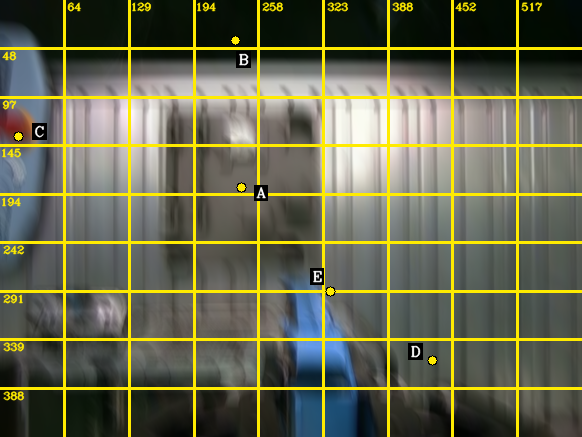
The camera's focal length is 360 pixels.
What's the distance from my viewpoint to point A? 0.483 m
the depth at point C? 0.440 m
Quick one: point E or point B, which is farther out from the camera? point B
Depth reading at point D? 0.498 m
